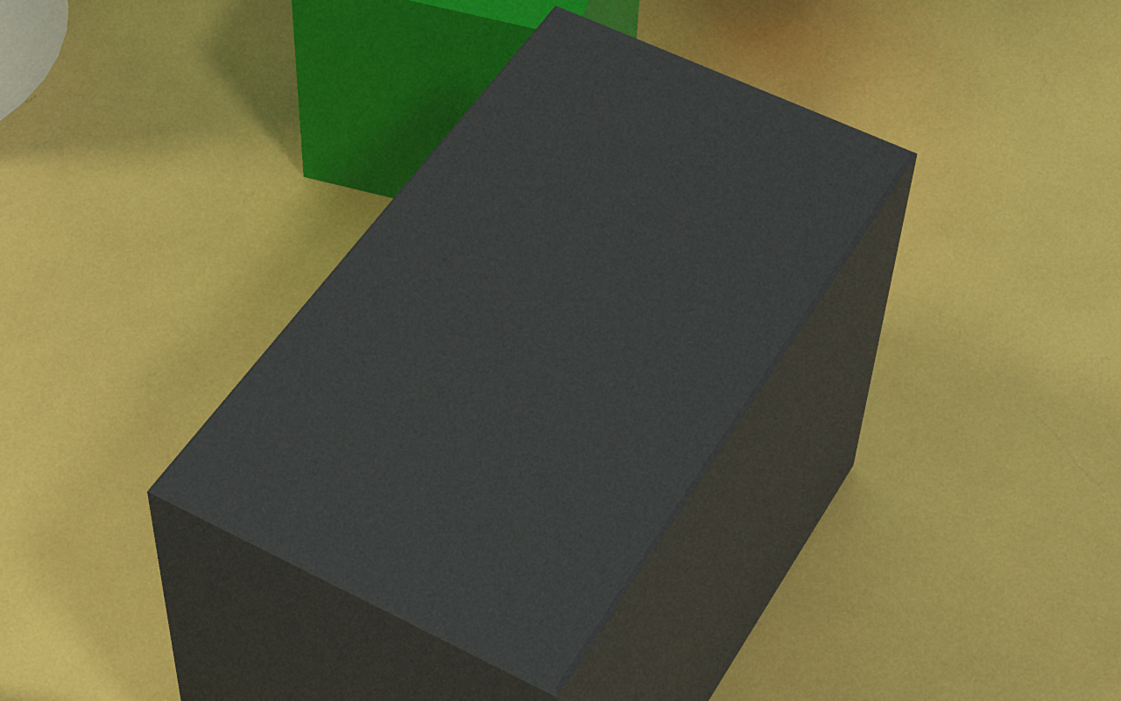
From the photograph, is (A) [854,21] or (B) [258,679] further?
(A) [854,21]

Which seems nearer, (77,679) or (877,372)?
(77,679)

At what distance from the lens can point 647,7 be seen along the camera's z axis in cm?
55.1

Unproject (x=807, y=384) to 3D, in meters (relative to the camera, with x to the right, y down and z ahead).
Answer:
(0.040, 0.005, 0.402)

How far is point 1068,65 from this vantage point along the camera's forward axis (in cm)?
54.3

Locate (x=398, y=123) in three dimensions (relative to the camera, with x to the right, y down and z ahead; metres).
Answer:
(-0.032, -0.045, 0.494)

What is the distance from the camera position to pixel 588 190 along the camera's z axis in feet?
1.302

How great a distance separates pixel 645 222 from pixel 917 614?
0.103m

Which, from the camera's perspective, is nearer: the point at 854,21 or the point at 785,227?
the point at 785,227

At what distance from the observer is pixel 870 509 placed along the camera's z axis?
1.527ft

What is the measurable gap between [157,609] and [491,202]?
10.6 centimetres

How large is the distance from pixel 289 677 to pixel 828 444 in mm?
113

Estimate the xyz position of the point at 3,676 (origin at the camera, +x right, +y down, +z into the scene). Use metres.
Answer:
(-0.098, 0.057, 0.436)

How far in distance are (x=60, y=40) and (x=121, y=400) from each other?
0.100m

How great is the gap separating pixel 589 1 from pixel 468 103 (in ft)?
0.106

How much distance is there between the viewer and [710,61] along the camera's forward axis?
0.540m

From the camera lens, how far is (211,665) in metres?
0.387

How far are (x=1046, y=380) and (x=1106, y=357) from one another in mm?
14

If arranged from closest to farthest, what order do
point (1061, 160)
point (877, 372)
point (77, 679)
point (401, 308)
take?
1. point (401, 308)
2. point (77, 679)
3. point (877, 372)
4. point (1061, 160)

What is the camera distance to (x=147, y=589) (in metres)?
0.449

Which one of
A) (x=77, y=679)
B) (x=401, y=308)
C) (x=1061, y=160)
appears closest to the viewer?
(x=401, y=308)

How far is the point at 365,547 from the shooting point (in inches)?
13.85

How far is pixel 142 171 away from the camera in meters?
0.514
